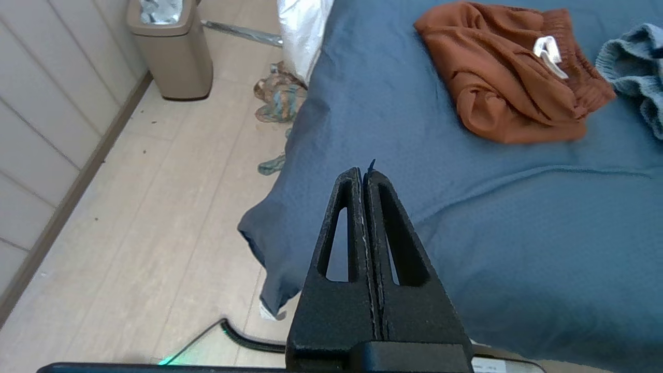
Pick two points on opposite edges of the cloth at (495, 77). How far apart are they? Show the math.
True span ≈ 16.6 cm
Endpoints: (453, 99), (574, 39)
Span in the image = √((574 - 453)² + (99 - 39)²) = 135 px
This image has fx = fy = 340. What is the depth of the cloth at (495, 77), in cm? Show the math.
Distance = focal length × true span / span in the image = 340 × 16.6 / 135 = 41.8 cm
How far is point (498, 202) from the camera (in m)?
0.377
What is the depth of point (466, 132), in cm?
41.2
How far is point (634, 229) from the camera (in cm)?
37.4
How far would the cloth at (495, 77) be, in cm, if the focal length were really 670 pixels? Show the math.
Distance = focal length × true span / span in the image = 670 × 16.6 / 135 = 82.4 cm
